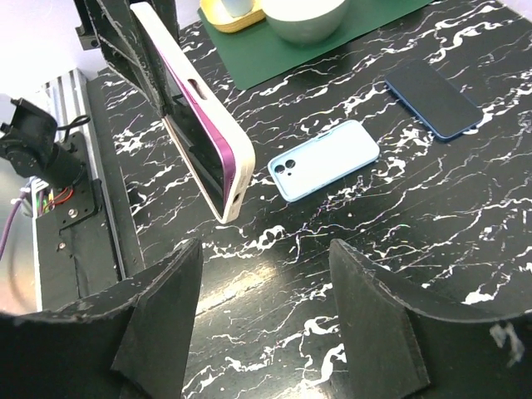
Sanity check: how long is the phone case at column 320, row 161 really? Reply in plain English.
I'd guess 6.0 inches.

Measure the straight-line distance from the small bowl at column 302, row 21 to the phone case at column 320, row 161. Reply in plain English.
Roughly 9.2 inches.

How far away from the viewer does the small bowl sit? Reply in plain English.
20.3 inches.

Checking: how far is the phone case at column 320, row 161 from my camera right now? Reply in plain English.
Its depth is about 18.7 inches.

